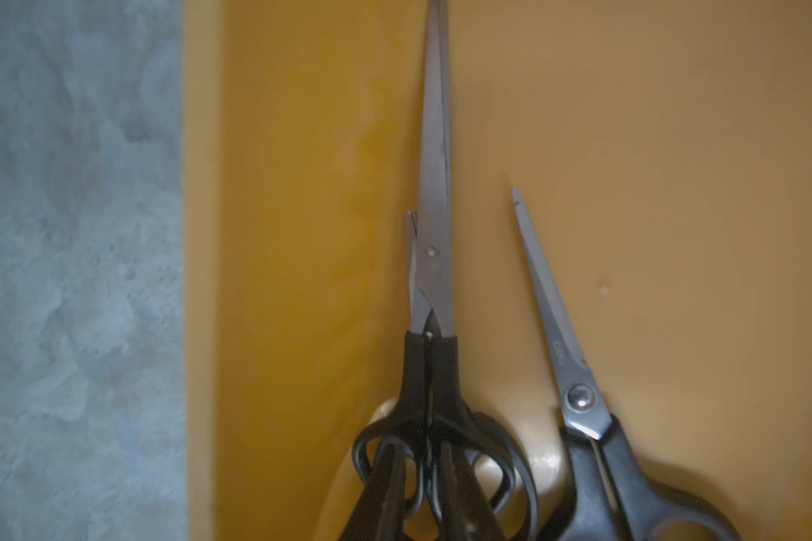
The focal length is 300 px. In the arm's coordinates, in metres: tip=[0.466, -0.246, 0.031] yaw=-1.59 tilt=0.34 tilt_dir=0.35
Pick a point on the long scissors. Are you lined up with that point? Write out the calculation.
Long scissors: pixel (651, 504)
Going straight down, the gripper lands at: (431, 419)
Error right in the image ≈ 0.071 m
Error up in the image ≈ -0.016 m
Image right, in the arm's axes = (cos(yaw), sin(yaw)) = (cos(-1.59), sin(-1.59)) = (-0.019, -1.000)
Image up, in the arm's axes = (-sin(yaw), cos(yaw)) = (1.000, -0.019)
Move = error right · image right + error up · image up = 0.071 · (-0.019, -1.000) + (-0.016) · (1.000, -0.019) = (-0.017, -0.071) m
Goal = tip + move = (0.466, -0.246) + (-0.017, -0.071) = (0.449, -0.317) m
Distance to move = √((-0.017)² + (-0.071)²) = 0.073 m
Lined up (within 0.02 m)? 0.073 ≥ 0.02, so no
